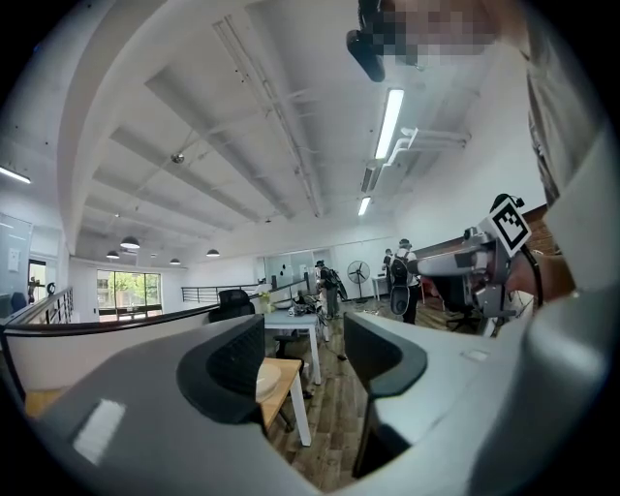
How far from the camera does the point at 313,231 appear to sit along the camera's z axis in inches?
228.39

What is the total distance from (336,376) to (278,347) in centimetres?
82.7

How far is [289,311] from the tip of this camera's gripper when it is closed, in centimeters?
171.5

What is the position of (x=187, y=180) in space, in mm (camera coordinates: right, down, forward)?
(-2951, -1622, 2849)

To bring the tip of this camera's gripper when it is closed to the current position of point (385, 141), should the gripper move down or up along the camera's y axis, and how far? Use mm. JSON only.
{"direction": "up", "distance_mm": 1591}

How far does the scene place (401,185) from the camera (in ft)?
11.543

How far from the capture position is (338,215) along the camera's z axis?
5694 millimetres

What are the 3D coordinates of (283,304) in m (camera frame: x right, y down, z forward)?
(-0.331, 0.830, 1.970)

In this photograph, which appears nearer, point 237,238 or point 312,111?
point 312,111

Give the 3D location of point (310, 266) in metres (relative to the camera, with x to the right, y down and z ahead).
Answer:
(0.143, 0.824, 5.725)

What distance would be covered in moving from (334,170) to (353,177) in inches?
24.95

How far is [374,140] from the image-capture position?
233.3 centimetres

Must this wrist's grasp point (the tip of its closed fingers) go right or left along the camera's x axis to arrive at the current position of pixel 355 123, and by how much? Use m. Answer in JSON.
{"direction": "right", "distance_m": 0.809}

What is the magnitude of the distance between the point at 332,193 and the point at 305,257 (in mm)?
2673

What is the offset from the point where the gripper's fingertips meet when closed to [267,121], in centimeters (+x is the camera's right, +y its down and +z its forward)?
(-59.1, -192.5, 165.5)

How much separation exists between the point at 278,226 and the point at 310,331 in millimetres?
5137

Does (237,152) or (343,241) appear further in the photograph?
(343,241)

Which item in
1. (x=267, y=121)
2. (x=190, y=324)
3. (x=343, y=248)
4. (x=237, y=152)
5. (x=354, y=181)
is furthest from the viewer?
(x=343, y=248)

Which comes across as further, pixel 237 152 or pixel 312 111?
pixel 237 152

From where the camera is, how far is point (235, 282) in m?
5.794

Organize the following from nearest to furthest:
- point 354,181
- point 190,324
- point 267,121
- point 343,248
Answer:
point 190,324, point 267,121, point 354,181, point 343,248

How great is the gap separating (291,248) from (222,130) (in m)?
4.499

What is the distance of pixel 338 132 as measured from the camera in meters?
2.201

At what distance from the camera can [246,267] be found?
5853 millimetres

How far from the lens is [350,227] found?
554.8 centimetres

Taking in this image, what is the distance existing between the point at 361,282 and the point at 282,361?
4.766 m

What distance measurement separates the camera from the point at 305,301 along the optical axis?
207.2 centimetres
